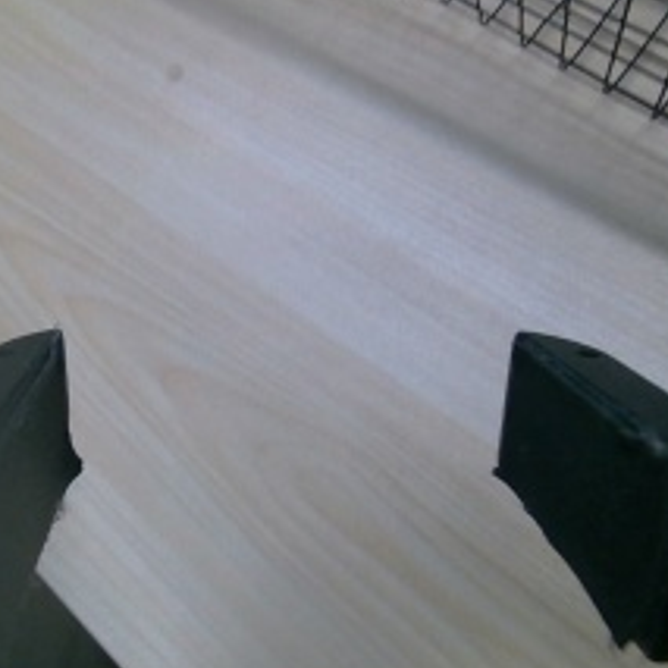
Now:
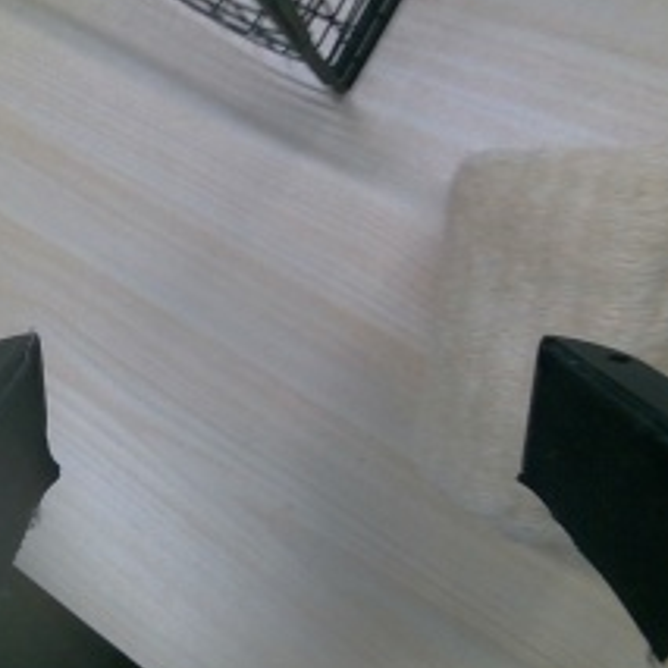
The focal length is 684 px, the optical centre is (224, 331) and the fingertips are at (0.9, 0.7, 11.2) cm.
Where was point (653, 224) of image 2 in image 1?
out of view
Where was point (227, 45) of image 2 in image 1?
[665, 159]
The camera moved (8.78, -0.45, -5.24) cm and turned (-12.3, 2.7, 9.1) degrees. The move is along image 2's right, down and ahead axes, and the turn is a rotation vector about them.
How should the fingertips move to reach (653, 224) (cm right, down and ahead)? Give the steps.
Same point in image 1: out of view, so can't triangulate
Depth ≈ 11.8 cm
Right of the camera = (x − centre x) × depth ÷ focal length = (653 − 224) × 11.8 ÷ 684 = 7.4 cm
Down from the camera = (y − centre y) × depth ÷ focal length = (224 − 331) × 11.8 ÷ 684 = -1.8 cm
From the fingertips = (right, down, depth) − fingertips = (7.4, -1.8, 11.8) − (0.9, 0.7, 11.2) = (6.5, -2.5, 0.6) cm
If I closed now, would that point be between the fingertips? no
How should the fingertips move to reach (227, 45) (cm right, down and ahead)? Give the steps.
Same point in image 1: (665, 159)
Lens distortion: small
With the camera's turn undone = (665, 159) rotated by (12.3, -2.7, -9.1) degrees = (612, -73)
Parallax in x = 612 − 227 = 385 px
Pixels from centre = 612 − 224 = 388 px
Depth = (focal length × move right − pixels from centre × move ahead) ÷ parallax = (684 × 8.78 − 388 × (-5.24)) ÷ 385 = (6005.52 − (-2033.12)) ÷ 385 = 8038.64 ÷ 385 = 20.9 cm
Right of the camera = (x − centre x) × depth ÷ focal length = (227 − 224) × 20.9 ÷ 684 = 0.1 cm
Down from the camera = (y − centre y) × depth ÷ focal length = (45 − 331) × 20.9 ÷ 684 = -8.7 cm
From the fingertips = (right, down, depth) − fingertips = (0.1, -8.7, 20.9) − (0.9, 0.7, 11.2) = (-0.8, -9.4, 9.7) cm
If I closed now, would that point be between the fingertips? no
